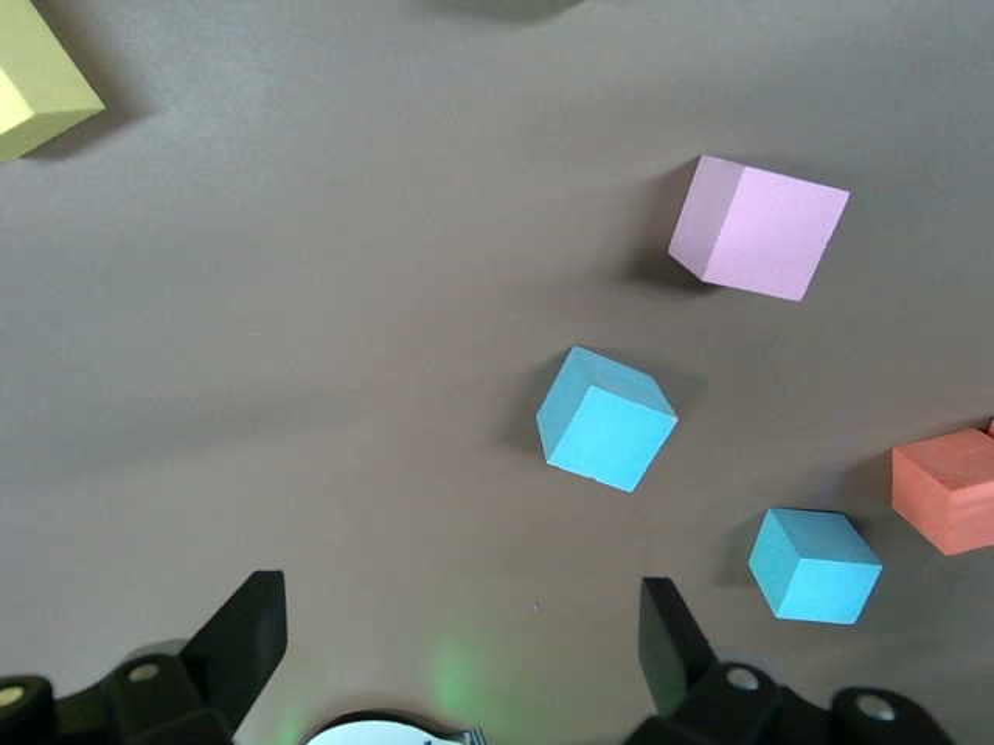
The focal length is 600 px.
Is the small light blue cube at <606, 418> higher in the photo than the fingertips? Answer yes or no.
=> Yes.
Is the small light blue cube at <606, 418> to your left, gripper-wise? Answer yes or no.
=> no
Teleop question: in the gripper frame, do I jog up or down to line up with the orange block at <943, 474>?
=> It's down in the gripper's frame.
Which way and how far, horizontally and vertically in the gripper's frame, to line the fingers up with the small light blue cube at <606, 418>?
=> It's 0.072 m right and 0.022 m up.
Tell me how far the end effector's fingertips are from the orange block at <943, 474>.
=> Approximately 0.397 m.
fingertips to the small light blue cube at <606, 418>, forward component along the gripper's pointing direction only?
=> 0.196 m along the approach axis.
